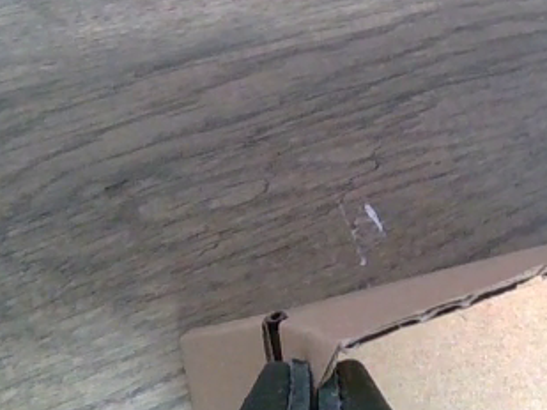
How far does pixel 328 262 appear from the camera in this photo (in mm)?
254

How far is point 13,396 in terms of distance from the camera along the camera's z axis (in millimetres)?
221

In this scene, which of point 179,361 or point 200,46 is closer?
point 179,361

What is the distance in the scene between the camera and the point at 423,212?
0.875ft

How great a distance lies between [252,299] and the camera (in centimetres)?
24.4

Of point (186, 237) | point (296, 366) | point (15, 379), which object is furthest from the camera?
point (186, 237)

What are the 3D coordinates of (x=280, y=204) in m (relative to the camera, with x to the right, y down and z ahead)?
(0.003, -0.001, 0.255)

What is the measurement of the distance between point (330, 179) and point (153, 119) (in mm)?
69

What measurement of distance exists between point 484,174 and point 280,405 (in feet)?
0.717

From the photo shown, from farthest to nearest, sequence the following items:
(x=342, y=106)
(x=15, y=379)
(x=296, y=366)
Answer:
(x=342, y=106)
(x=15, y=379)
(x=296, y=366)

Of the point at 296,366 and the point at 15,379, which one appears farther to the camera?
the point at 15,379

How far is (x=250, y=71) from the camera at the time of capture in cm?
26.4

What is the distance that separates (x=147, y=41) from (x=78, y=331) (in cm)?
10.7

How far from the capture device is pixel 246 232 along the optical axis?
249 millimetres

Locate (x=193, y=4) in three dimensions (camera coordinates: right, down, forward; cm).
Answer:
(-3.1, -7.8, 26.6)

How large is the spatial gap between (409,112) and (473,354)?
17.8cm

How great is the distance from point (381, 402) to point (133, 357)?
0.166 meters

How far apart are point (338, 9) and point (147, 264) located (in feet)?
0.422

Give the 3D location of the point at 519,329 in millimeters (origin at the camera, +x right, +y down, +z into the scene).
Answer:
(40, 20, 112)

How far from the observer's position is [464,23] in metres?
0.292

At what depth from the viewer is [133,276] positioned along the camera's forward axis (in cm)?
23.7

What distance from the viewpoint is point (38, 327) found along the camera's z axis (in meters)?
0.227
